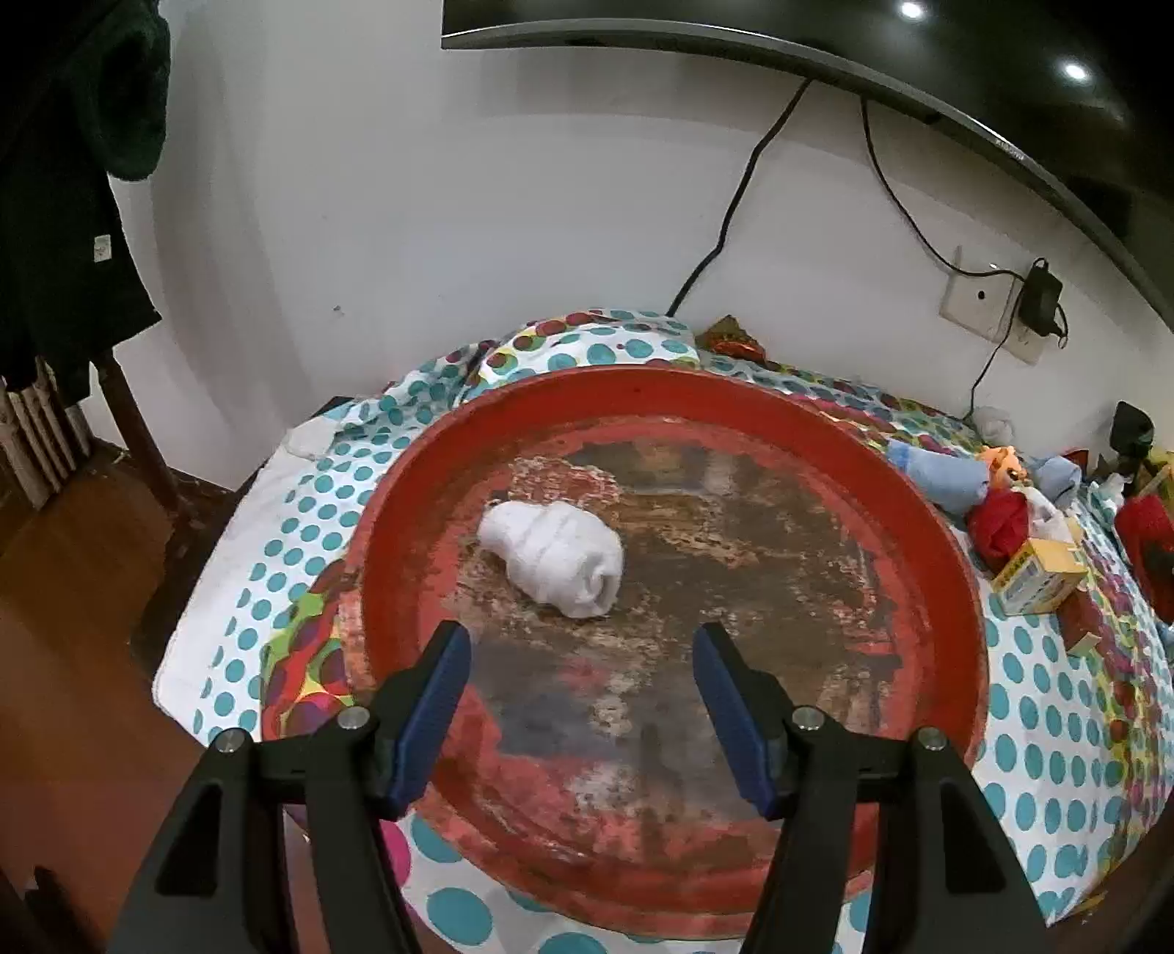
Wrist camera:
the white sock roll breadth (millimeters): 45
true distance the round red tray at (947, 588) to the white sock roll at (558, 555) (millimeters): 224
